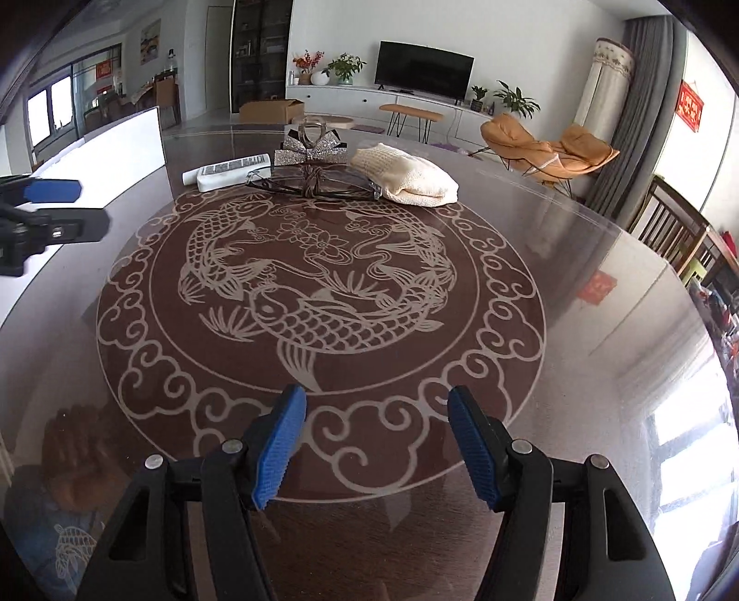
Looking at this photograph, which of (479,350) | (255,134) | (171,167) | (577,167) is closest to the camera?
(479,350)

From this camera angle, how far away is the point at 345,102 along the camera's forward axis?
2.195 meters

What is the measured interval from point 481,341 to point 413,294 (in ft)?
0.176

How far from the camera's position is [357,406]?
13.2 cm

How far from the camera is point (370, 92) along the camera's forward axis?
2.065m

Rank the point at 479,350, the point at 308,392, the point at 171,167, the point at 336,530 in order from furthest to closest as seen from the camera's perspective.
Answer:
the point at 171,167, the point at 479,350, the point at 308,392, the point at 336,530

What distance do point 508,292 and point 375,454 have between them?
0.154 m

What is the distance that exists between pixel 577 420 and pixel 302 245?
227 mm

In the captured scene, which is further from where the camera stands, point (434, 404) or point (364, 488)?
point (434, 404)

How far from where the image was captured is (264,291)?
6.75 inches

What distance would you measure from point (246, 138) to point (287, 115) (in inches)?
97.67

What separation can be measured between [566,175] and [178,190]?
6.495ft

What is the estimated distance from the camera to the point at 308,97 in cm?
221.8

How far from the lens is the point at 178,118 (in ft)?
8.828

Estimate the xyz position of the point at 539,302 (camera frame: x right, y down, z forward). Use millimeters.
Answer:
(132, -13, 200)

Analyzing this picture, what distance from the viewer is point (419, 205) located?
25.5 cm

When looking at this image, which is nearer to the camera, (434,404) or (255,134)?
(434,404)

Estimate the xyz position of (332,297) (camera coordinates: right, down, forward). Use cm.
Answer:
(-2.5, -1.3, 17.5)

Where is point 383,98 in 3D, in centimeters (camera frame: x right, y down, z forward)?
(8.8, -205.5, 208.6)

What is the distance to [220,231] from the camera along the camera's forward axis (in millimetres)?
208

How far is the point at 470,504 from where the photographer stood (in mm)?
105

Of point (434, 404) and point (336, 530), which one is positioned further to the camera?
point (434, 404)
